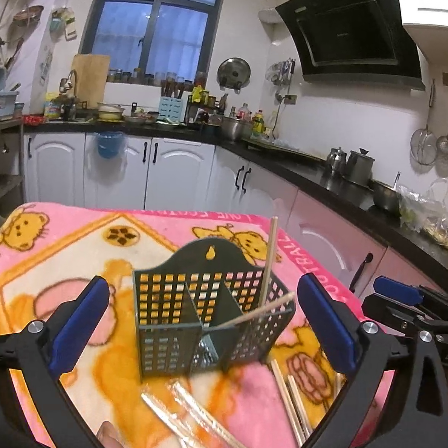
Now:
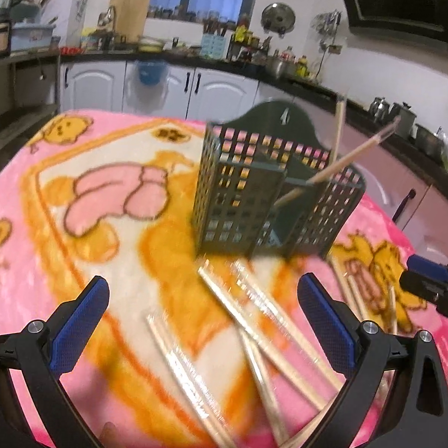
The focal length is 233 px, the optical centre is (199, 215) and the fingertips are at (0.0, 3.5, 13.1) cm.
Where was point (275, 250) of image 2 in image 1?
[212, 367]
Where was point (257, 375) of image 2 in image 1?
out of view
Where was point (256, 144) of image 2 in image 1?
[184, 281]
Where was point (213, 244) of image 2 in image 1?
[153, 371]
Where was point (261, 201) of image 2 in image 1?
[186, 345]
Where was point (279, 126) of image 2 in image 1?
[205, 262]
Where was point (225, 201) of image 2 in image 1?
[154, 349]
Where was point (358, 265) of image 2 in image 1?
[301, 359]
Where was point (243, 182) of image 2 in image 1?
[164, 339]
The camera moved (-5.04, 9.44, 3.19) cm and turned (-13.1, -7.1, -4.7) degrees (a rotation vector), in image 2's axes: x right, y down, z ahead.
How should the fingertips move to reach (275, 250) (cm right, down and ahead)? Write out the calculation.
In image 1: (212, 367)
Lens distortion: too large to triangulate
Depth: about 25.2 cm
Right of the camera: about 8.7 cm
Down from the camera: about 4.0 cm
From the fingertips = (right, down, depth) - fingertips = (8.7, 4.0, 25.2) - (0.0, 3.5, 13.1) = (8.7, 0.5, 12.1) cm
Between the fingers? no
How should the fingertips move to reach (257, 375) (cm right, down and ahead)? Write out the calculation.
In image 1: out of view, so can't triangulate
Depth: about 14.5 cm
Right of the camera: about 4.5 cm
Down from the camera: about 12.4 cm
From the fingertips = (right, down, depth) - fingertips = (4.5, 12.4, 14.5) - (0.0, 3.5, 13.1) = (4.5, 8.9, 1.4) cm
Between the fingers? no
